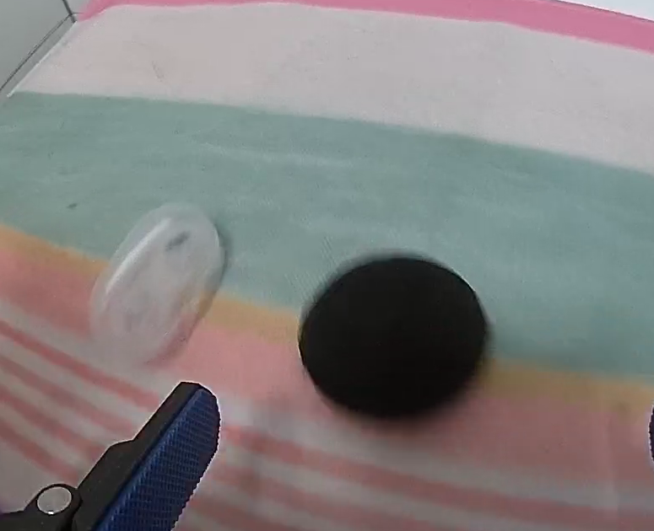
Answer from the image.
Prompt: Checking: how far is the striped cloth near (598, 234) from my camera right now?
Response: About 144 mm

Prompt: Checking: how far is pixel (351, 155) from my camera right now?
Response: About 176 mm

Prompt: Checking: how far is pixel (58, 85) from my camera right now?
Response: About 240 mm

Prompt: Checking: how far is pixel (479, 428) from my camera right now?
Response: About 124 mm

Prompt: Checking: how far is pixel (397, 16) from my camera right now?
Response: About 214 mm

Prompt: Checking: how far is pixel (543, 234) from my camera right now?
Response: About 148 mm

